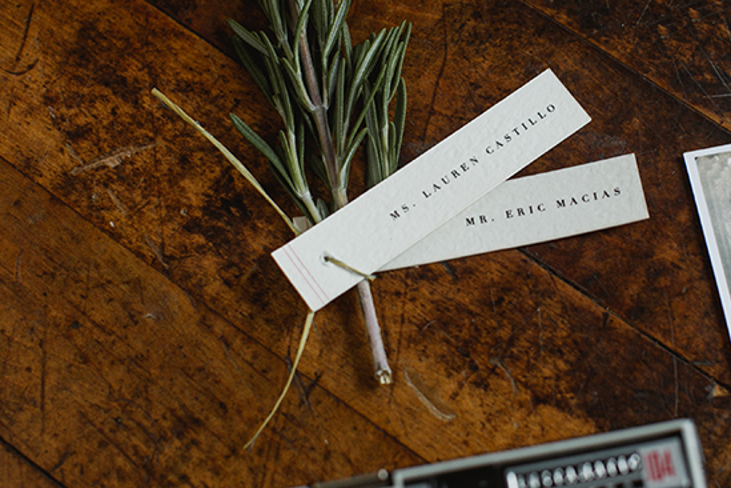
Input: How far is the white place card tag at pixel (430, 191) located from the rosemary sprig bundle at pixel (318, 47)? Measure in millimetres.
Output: Approximately 48 millimetres.
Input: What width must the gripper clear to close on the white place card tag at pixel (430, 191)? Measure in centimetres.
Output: Something like 1.8 centimetres.
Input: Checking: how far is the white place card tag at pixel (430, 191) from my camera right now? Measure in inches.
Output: Maybe 10.4 inches.
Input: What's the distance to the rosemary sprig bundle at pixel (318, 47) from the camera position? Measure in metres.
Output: Maybe 0.266 metres.
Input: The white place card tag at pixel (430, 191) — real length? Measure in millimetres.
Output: Best guess, 89 millimetres.
